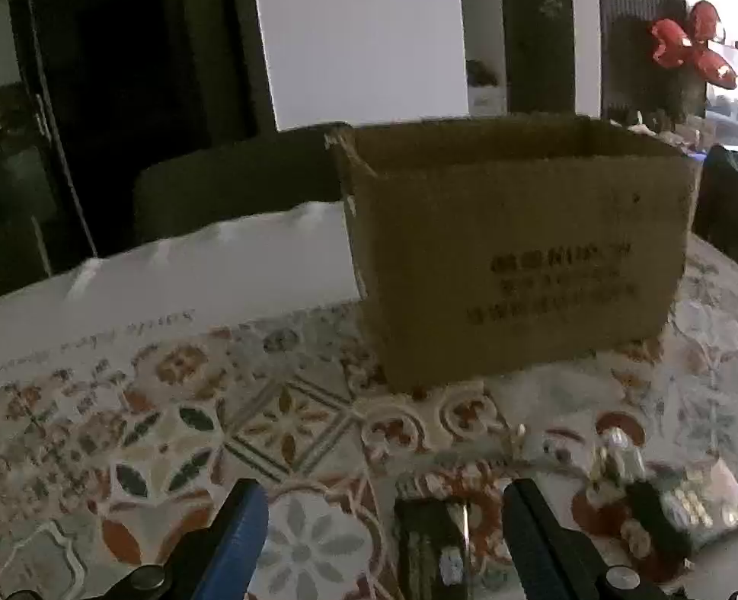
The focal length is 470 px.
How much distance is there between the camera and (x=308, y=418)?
300mm

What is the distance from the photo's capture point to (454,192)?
0.777 ft

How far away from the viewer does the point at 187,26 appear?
1.240 m

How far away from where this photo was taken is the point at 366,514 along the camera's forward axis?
23.0 centimetres

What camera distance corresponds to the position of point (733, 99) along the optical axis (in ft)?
7.003

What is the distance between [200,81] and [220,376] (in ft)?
4.315

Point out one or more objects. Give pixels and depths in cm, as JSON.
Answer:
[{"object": "cardboard box", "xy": [528, 253], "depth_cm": 26.3}, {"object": "dark snack bar", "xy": [435, 581], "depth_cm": 18.2}, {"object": "patterned tablecloth", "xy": [177, 451], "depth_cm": 28.5}]

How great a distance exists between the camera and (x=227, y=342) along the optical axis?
1.286 feet

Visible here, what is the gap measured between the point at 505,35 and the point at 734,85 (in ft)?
5.752

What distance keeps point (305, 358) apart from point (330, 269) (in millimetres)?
146

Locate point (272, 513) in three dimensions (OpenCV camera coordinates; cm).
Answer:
(-5.5, 11.7, 23.6)

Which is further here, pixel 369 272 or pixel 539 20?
pixel 539 20

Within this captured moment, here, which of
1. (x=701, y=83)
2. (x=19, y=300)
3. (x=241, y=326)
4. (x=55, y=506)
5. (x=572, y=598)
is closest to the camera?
(x=572, y=598)

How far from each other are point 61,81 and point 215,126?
57.8cm

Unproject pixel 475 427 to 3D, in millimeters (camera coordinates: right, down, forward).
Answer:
(66, 77, 275)

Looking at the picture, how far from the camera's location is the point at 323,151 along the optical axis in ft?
2.278

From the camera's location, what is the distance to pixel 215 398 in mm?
328

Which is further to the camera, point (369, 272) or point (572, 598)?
point (369, 272)
